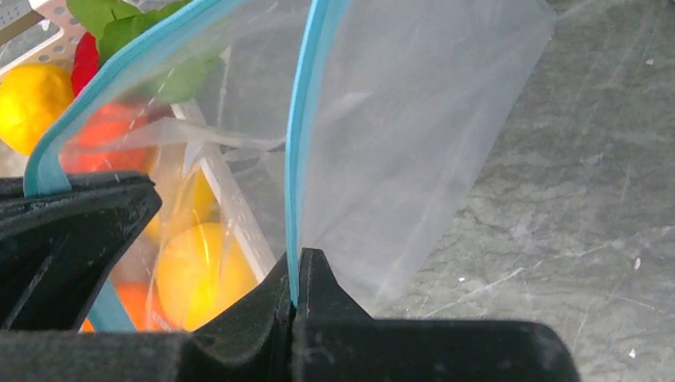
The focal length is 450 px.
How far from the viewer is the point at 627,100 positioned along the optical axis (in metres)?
0.35

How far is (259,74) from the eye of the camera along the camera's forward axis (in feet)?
1.24

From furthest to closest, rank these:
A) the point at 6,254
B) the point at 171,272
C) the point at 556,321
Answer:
1. the point at 556,321
2. the point at 171,272
3. the point at 6,254

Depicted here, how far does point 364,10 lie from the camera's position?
0.37m

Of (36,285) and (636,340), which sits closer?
(36,285)

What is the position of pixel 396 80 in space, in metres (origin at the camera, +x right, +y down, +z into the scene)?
(0.047, -0.089, 0.367)

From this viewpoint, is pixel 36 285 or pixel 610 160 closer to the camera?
pixel 36 285

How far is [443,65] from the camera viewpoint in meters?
0.37

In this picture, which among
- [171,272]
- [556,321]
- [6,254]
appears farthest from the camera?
[556,321]

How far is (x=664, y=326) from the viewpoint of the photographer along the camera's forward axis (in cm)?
33.9

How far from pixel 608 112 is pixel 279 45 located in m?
0.27

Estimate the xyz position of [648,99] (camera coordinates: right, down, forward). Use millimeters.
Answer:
(236, -70, 350)

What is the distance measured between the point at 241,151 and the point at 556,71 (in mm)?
258

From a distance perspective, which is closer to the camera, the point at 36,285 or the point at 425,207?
the point at 36,285

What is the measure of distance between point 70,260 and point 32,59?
30.7 centimetres

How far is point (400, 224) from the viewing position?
0.36 meters

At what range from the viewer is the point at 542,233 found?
1.154ft

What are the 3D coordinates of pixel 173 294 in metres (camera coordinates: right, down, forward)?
(-0.118, 0.074, 0.320)

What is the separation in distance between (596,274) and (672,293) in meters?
0.06

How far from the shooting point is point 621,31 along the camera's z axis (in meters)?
0.35

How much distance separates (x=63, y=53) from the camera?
363 mm

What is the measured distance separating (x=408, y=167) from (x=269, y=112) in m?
0.12

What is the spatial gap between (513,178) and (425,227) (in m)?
0.08
